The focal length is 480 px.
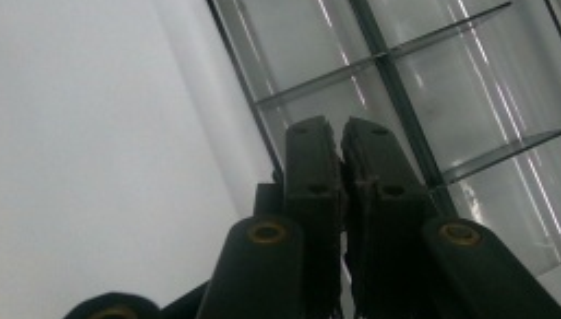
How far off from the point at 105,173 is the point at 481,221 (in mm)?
169

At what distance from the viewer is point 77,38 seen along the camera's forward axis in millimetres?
208

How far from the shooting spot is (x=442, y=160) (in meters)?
0.215

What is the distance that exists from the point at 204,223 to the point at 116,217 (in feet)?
0.123

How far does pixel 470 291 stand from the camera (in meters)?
0.061

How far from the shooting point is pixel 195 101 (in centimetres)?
21.1

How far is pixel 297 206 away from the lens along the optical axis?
7.9cm

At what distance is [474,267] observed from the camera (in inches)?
2.56

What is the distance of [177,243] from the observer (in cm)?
20.9

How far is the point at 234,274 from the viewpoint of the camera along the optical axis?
0.211 feet

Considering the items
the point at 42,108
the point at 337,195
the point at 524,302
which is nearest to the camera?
the point at 524,302

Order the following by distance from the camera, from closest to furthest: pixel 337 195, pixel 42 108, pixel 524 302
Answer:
pixel 524 302
pixel 337 195
pixel 42 108

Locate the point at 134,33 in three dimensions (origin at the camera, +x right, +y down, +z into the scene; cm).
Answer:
(-6.5, -5.6, 21.0)

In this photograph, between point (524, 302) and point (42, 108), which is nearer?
point (524, 302)

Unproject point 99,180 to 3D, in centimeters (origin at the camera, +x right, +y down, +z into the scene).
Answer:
(-7.8, 0.9, 20.7)

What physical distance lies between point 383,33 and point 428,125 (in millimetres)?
47

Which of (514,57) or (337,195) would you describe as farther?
(514,57)

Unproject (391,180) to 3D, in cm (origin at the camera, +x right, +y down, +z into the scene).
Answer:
(1.9, 0.3, 8.1)

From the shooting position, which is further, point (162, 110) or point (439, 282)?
point (162, 110)

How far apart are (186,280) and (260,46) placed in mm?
108

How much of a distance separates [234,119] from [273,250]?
0.482 ft

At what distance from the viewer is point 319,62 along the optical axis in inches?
8.40

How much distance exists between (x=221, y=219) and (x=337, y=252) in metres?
0.135
